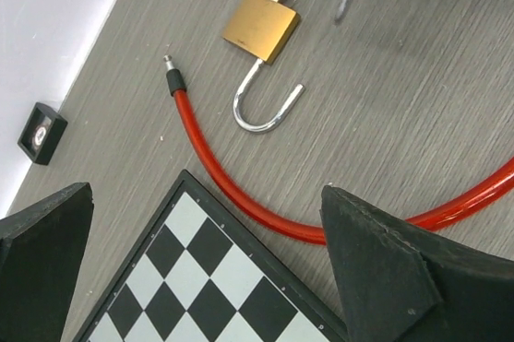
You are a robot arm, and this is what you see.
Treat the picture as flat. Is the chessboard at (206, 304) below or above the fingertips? below
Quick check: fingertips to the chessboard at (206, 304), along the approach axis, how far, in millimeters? 25 millimeters
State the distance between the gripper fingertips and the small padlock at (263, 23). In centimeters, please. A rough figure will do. 25 centimeters
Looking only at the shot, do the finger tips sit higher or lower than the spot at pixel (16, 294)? higher
